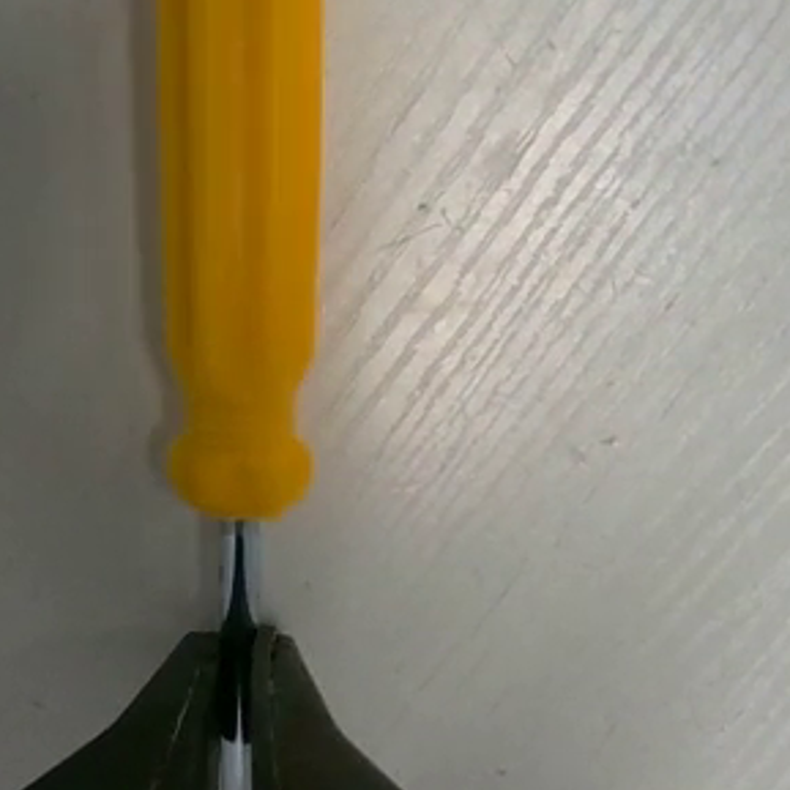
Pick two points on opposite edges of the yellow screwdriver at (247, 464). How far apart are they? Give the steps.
Physical size ≈ 1.8 cm
Endpoints: (170, 464), (310, 464)
Size in the image = 310 - 170 = 140 px
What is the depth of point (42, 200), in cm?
12.9
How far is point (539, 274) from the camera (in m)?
0.134
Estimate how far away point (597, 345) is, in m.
0.137
